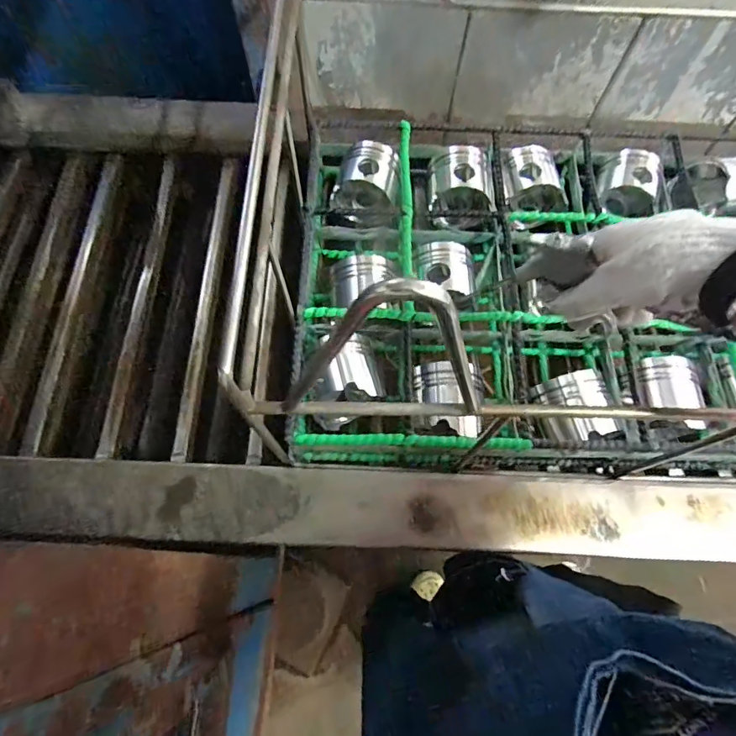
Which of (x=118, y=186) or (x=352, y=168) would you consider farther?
(x=118, y=186)

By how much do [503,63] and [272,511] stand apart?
125.9 centimetres

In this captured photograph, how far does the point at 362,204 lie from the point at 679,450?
20.55 inches

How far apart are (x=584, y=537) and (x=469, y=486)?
0.138 m

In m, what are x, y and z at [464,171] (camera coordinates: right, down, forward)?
(0.134, -0.274, 0.666)

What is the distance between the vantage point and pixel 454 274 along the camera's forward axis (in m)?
0.615

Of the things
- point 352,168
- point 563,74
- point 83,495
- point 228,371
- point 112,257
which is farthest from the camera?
point 563,74

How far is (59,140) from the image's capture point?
2.487ft

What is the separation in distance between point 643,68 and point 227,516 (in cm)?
138.8

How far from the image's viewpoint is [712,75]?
1.200 meters

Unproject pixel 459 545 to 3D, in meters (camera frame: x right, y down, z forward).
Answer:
(0.104, 0.203, 0.544)

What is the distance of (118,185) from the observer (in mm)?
760

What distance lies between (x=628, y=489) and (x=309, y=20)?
1250mm

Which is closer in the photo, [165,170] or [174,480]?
[174,480]

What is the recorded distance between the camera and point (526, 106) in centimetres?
134.0

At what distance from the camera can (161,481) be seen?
0.555 meters

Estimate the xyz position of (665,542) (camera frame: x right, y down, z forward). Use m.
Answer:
(0.333, 0.195, 0.533)

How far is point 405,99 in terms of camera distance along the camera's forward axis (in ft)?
4.425

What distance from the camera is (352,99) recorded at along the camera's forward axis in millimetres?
1325

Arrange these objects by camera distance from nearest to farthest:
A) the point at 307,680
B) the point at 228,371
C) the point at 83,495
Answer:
the point at 228,371 → the point at 83,495 → the point at 307,680

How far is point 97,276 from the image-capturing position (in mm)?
730

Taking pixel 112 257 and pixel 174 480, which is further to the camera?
pixel 112 257

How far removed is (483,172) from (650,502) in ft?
1.585
